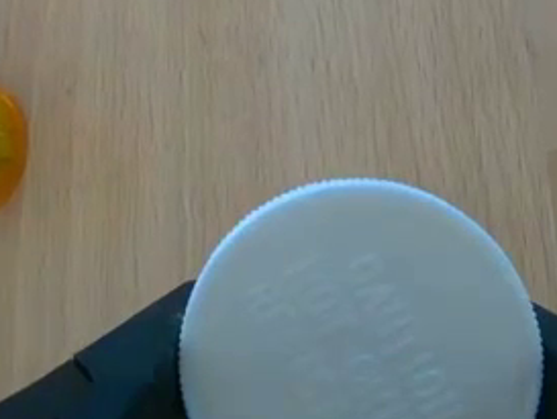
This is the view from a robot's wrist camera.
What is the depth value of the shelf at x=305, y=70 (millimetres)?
Approx. 166 mm

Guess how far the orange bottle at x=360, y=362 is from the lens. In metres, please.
Approx. 0.086 m

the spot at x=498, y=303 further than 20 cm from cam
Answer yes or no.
No

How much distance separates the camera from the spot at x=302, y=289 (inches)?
Approx. 3.4 in

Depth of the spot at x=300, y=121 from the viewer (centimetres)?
Approx. 16.4 cm

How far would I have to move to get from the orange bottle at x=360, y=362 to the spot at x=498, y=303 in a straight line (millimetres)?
Approx. 19 mm

